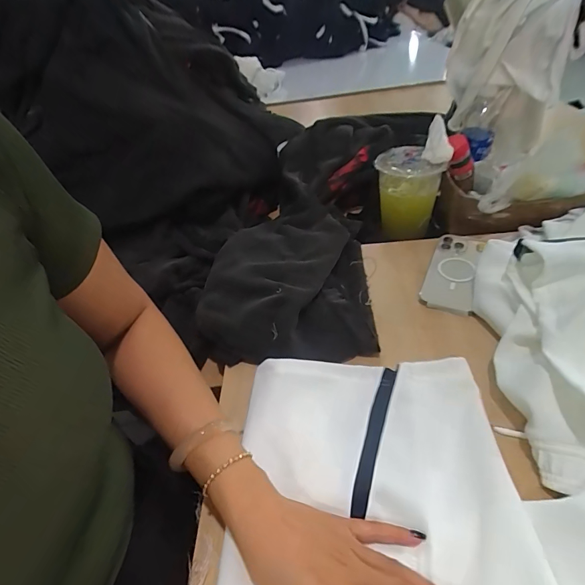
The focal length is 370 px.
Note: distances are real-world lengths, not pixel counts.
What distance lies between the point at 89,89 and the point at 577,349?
2.350 ft

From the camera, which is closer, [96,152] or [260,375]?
[260,375]

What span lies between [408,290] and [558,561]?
0.333 metres

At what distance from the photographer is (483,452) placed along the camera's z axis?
1.148 feet

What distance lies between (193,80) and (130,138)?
0.179 metres

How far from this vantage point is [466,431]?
14.48 inches

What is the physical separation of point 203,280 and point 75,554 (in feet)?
1.259

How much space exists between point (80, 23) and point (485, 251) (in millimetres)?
694

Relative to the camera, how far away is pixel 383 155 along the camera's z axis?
660mm

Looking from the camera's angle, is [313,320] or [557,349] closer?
[557,349]

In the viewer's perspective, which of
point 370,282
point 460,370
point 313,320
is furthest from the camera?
point 370,282

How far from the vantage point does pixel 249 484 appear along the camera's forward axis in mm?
315

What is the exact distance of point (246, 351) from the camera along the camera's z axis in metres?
0.473

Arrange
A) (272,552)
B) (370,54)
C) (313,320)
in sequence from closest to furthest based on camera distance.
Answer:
(272,552) → (313,320) → (370,54)

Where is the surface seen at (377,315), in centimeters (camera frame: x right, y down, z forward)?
(12.1, 3.3, 53.0)

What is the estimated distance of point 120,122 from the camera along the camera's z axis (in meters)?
0.581

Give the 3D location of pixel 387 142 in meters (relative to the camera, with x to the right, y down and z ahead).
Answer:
(0.191, -0.303, 0.755)

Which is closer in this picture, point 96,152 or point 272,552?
point 272,552

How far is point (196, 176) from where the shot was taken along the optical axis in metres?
0.614

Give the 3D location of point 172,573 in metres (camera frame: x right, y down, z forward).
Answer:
(-0.113, 0.264, 0.352)

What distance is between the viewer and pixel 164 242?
2.064ft

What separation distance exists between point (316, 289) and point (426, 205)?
279mm

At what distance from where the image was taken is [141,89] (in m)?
0.594
